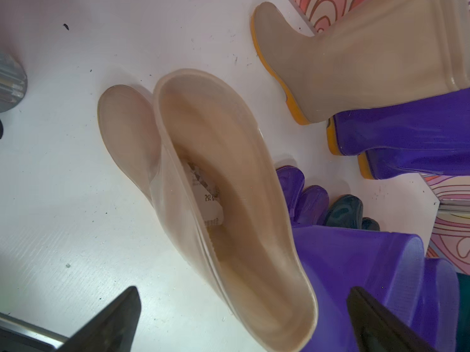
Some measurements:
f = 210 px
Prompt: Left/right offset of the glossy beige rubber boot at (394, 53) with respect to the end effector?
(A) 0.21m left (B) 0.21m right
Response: B

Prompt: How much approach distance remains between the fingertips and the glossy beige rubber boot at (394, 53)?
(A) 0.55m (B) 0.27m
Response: B

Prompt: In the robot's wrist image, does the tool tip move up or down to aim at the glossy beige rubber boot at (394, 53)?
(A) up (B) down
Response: A

